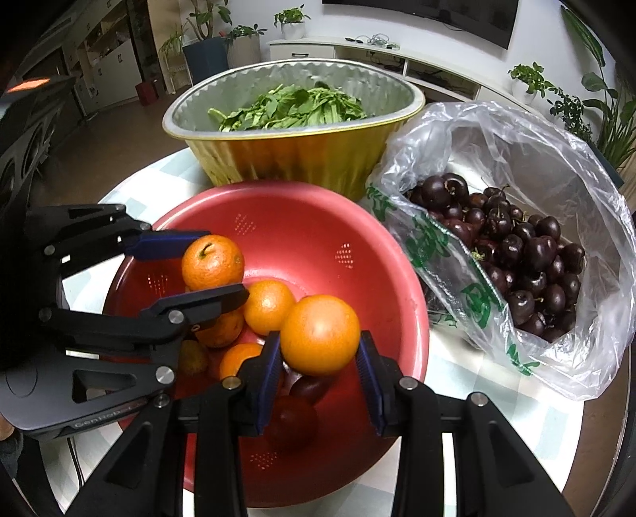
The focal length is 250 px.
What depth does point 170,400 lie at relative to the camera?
64mm

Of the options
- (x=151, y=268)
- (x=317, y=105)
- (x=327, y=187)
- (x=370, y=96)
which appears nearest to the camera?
(x=151, y=268)

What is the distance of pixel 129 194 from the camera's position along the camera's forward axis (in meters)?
0.245

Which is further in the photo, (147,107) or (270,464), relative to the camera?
(147,107)

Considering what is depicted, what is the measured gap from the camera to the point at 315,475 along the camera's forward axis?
3.21 inches

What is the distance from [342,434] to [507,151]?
0.776 feet

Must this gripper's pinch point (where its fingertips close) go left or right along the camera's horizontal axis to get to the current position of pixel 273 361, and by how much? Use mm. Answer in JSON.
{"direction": "left", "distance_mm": 20}

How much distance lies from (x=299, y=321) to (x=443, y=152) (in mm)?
182

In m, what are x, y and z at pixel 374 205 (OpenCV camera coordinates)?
(0.039, -0.049, 0.161)

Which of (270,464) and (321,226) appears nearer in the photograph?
(270,464)

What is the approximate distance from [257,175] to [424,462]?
18.1 centimetres

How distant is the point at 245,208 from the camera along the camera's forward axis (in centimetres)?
16.3

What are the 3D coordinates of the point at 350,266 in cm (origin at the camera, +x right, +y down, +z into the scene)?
(2.1, -0.6, 16.1)

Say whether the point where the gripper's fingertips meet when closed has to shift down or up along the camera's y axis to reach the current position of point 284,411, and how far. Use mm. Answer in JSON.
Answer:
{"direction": "down", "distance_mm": 33}

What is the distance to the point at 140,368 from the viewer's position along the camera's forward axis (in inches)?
2.58

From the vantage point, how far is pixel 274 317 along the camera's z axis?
0.474 feet

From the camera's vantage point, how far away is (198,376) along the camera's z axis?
0.138 metres

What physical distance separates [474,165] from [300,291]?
8.33 inches

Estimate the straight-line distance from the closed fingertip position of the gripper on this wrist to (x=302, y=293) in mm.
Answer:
58

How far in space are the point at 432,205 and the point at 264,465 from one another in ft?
0.727

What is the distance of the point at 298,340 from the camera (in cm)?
10.2

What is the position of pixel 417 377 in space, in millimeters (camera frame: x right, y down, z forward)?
(46, 47, 101)

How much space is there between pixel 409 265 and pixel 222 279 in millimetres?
102

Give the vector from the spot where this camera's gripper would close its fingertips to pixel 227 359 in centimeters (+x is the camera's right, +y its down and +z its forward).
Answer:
(-5.5, 1.3, 0.2)

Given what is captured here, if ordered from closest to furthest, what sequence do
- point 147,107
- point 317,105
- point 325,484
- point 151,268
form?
point 325,484
point 151,268
point 317,105
point 147,107

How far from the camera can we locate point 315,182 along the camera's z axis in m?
0.172

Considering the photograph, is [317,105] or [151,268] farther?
[317,105]
